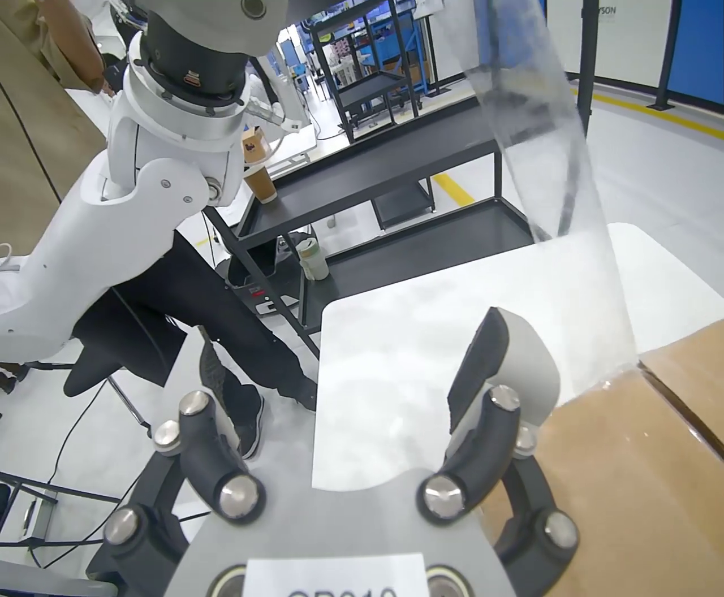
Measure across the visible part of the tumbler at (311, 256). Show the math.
True size ≈ 13.8 cm
Edge pixels: (305, 238), (319, 280)
Size in pixels = √((319 - 305)² + (280 - 238)²) = 44 px
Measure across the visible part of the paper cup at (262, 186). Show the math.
True size ≈ 7.7 cm
Edge pixels: (254, 172), (270, 201)
Size in pixels = √((270 - 254)² + (201 - 172)²) = 33 px
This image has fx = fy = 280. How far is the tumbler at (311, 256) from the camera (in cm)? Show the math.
Distance from the camera = focal length · true size / size in pixels = 280 · 13.8 / 44 = 87.8 cm
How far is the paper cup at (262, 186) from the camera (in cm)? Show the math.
Distance from the camera = focal length · true size / size in pixels = 280 · 7.7 / 33 = 65.3 cm
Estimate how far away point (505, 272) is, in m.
0.47
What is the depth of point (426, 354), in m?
0.41
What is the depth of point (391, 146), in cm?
68.5
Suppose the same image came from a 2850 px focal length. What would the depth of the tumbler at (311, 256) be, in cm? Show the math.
Distance from the camera = focal length · true size / size in pixels = 2850 · 13.8 / 44 = 893.9 cm
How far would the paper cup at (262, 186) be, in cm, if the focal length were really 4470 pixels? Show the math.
Distance from the camera = focal length · true size / size in pixels = 4470 · 7.7 / 33 = 1043.0 cm
